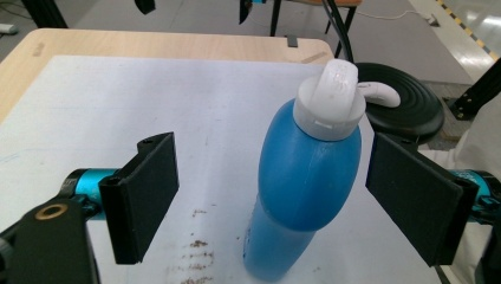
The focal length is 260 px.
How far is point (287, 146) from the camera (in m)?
0.125
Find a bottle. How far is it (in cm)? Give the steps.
Position in the image: (310, 153)
Edges: (260, 160), (353, 181)
Span in pixels = √((353 - 260)² + (181 - 160)²) = 95 px
Physical span ≈ 4.6 cm
Distance = focal length × physical span / span in pixels = 260 × 4.6 / 95 = 12.6 cm
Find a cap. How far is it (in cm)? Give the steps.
Position in the image: (329, 103)
Edges: (313, 137), (350, 63)
Span in pixels = √((350 - 313)² + (137 - 63)²) = 83 px
Physical span ≈ 3.8 cm
Distance = focal length × physical span / span in pixels = 260 × 3.8 / 83 = 11.9 cm
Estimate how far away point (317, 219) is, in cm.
12.6
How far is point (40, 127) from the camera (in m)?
0.332
